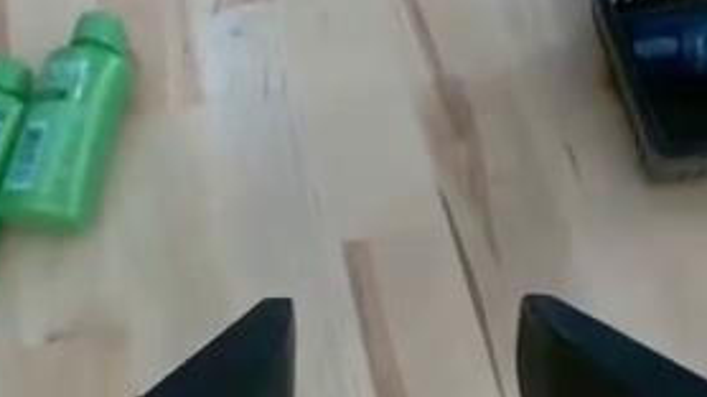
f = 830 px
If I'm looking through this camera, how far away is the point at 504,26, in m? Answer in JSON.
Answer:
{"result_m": 0.368}
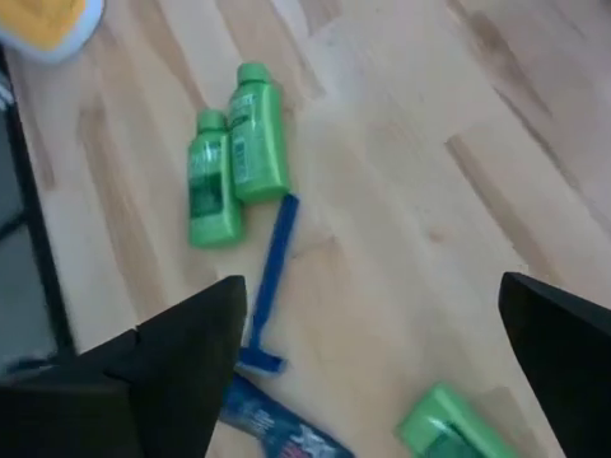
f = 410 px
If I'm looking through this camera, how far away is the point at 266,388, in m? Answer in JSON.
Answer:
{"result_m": 0.267}
